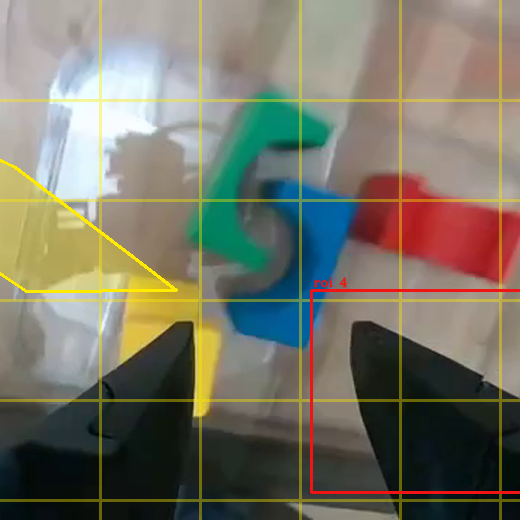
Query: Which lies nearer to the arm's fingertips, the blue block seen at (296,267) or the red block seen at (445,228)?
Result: Pretty sure it's the blue block.
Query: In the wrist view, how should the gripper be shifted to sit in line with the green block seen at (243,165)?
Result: Move 0.4 cm left and 3.2 cm up.
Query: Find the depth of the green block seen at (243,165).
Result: Around 16.4 cm.
